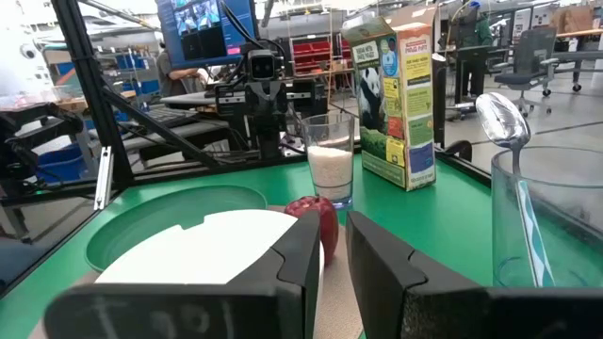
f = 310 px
The hand-frame displacement from the fingertips to the metal spoon @ 499,117 is 6 inches right, 0 inches up and 7 inches forward.
